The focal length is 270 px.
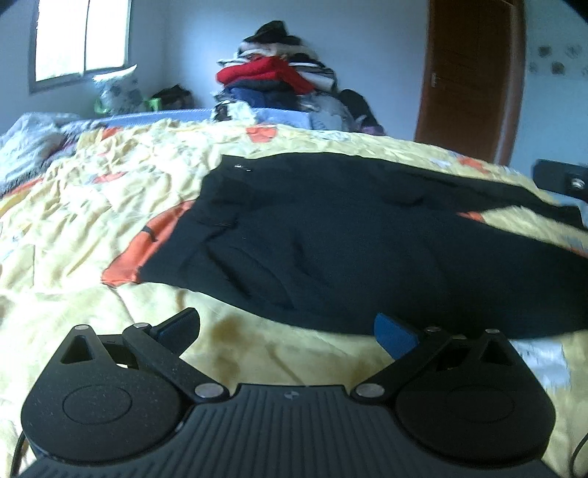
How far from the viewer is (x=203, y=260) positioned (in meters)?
0.207

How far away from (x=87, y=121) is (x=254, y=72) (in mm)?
1184

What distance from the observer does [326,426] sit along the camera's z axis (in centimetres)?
4.8

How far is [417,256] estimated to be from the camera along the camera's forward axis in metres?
0.211

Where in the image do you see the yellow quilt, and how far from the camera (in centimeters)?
(92, 206), 29.4 centimeters

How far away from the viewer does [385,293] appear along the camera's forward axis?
7.53 inches

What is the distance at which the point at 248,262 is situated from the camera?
214 millimetres

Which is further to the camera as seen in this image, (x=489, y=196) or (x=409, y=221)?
(x=489, y=196)

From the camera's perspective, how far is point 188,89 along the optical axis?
7.934 ft

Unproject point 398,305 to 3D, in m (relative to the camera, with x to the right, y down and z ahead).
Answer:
(0.076, 0.042, 0.182)

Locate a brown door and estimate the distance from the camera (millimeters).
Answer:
(470, 77), 1752 millimeters

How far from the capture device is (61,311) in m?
0.154

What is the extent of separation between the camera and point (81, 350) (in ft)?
0.233

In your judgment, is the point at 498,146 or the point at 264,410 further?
the point at 498,146

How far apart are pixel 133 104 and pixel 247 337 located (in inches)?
94.37

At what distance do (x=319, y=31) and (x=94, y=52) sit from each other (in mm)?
2025

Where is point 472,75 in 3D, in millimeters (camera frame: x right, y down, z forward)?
(1661, -1576, 1734)

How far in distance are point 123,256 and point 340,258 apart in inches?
7.65

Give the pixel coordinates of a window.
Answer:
(81,37)

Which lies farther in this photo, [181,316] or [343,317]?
[343,317]
